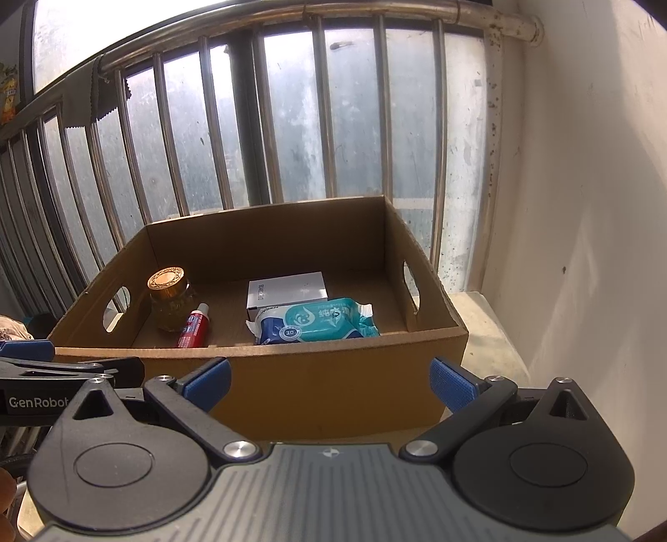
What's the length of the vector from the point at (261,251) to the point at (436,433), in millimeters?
405 millimeters
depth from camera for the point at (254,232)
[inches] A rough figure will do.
17 inches
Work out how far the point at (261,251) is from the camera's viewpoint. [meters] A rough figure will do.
0.44 meters
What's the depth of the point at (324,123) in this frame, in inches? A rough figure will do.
22 inches
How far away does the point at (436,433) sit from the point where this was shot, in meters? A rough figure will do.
0.06 meters
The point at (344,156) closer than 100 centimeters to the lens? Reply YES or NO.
YES
